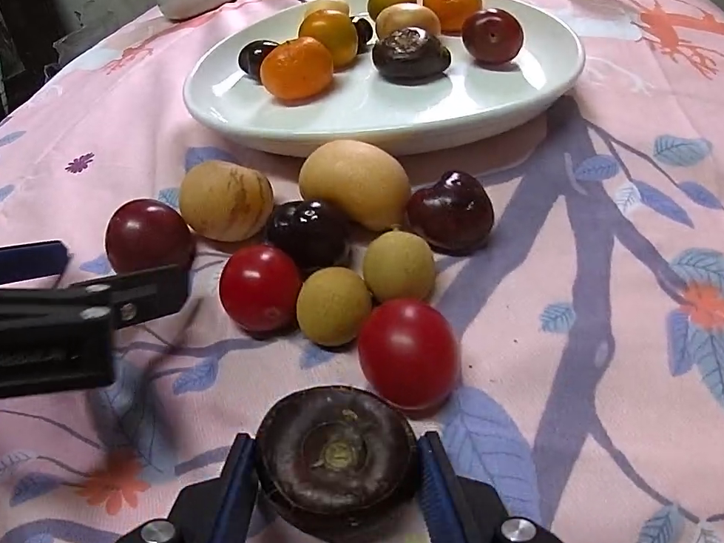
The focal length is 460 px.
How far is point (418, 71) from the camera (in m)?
0.240
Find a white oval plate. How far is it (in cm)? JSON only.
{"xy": [484, 92], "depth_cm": 23.3}
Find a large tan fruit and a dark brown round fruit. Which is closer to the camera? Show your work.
Large tan fruit: at (360, 179), depth: about 16.4 cm
Dark brown round fruit: at (336, 453), depth: about 10.9 cm
Depths: 10.9 < 16.4
Closer to the camera: dark brown round fruit
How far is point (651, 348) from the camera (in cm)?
13.1
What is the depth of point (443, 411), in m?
0.139
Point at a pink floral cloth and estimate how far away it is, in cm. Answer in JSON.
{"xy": [693, 319], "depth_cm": 13.2}
